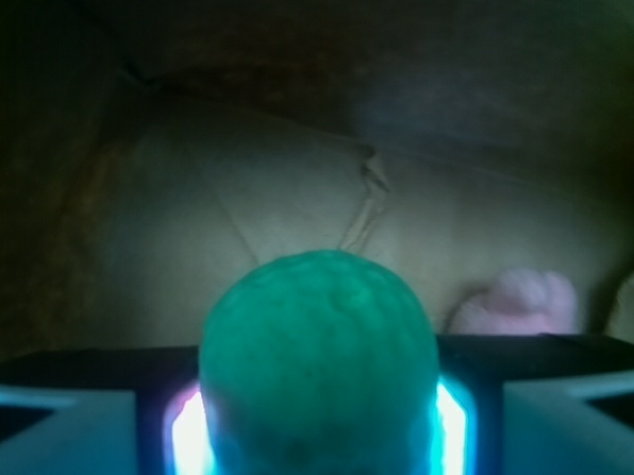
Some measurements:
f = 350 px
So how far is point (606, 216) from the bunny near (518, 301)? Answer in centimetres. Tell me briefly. Around 7.8 centimeters.
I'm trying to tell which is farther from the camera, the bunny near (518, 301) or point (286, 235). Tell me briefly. My answer is point (286, 235).
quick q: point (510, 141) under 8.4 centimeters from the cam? No.
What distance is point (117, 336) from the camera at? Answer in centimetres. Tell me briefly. Around 12.5 centimeters.
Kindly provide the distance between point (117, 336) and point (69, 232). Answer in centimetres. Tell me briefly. Estimated: 4.3 centimeters.
